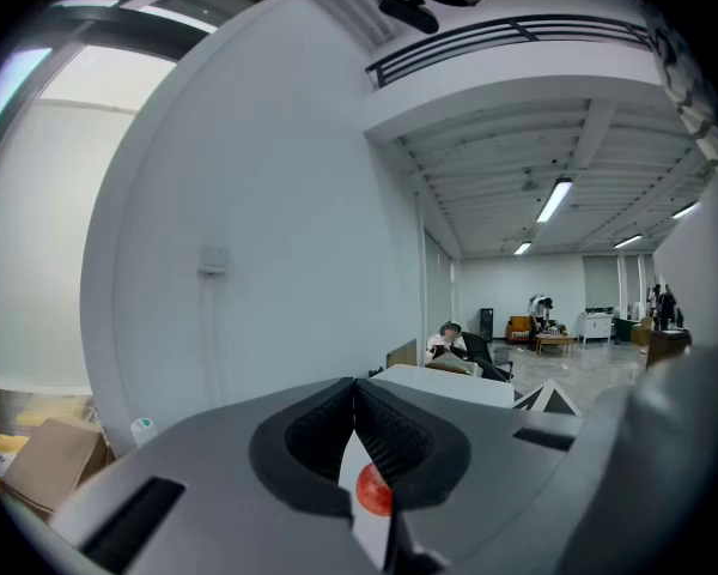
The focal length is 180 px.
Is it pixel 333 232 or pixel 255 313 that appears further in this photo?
pixel 333 232

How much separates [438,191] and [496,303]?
414.4cm

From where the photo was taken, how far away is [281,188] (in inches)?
24.93

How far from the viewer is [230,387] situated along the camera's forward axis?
0.46 metres

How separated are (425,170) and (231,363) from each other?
2.40 meters

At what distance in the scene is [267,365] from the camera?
0.57 m

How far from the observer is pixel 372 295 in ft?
3.76

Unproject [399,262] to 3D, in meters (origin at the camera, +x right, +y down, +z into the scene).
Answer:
(0.336, -0.206, 1.489)

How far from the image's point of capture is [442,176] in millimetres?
1921

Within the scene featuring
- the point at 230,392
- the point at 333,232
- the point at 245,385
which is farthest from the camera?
the point at 333,232

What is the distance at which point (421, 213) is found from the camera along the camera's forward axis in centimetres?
201.9

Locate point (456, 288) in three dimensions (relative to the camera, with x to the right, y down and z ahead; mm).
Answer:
(2881, 9, 4988)

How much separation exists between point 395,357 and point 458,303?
4672 millimetres

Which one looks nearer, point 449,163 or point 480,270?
point 449,163

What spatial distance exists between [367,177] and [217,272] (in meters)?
1.10

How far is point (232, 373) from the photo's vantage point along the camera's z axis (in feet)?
1.55

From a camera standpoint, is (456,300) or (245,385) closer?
(245,385)

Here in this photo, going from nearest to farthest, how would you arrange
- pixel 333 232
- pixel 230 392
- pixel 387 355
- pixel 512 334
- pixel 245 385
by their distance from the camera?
pixel 230 392
pixel 245 385
pixel 333 232
pixel 387 355
pixel 512 334

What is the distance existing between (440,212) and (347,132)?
2.19m

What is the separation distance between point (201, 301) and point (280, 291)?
0.896 feet

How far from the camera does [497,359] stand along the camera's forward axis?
10.994 feet

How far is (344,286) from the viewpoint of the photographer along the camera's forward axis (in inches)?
36.34

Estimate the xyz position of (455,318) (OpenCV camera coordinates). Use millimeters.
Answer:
(2867, 897, 4984)
